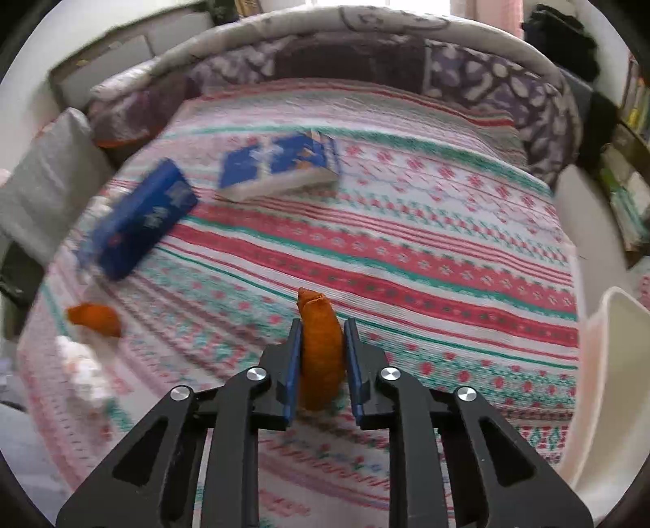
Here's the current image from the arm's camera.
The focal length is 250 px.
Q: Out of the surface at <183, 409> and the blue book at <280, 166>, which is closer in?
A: Going with the surface at <183, 409>.
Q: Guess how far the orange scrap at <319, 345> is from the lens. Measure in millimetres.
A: I'd say 103 millimetres.
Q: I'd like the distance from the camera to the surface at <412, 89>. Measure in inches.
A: Estimated at 11.7 inches.
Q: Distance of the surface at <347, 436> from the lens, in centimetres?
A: The depth is 10.4 centimetres.
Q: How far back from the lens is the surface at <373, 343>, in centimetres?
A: About 12.9 centimetres.
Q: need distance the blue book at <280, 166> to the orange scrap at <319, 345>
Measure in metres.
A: Just about 0.147 metres.
